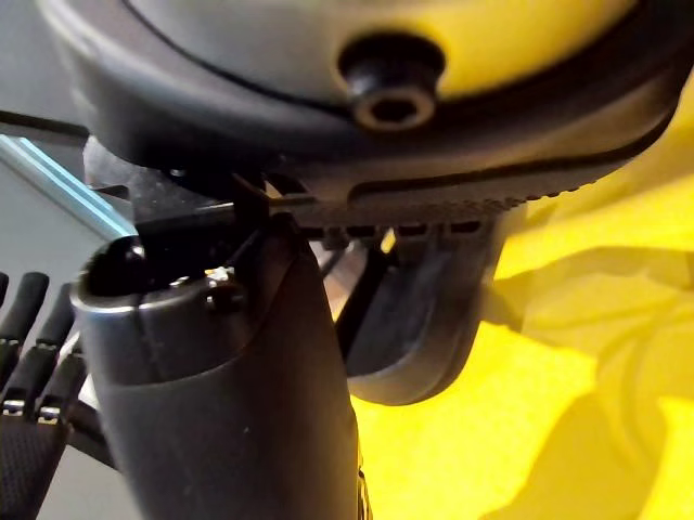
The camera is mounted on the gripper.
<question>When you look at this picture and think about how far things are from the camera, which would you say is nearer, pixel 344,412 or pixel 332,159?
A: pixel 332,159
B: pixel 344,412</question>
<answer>A</answer>
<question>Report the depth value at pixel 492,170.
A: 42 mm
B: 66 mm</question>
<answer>B</answer>
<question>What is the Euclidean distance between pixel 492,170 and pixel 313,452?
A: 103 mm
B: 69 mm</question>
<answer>B</answer>
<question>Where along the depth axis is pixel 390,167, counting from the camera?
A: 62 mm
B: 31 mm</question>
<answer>A</answer>
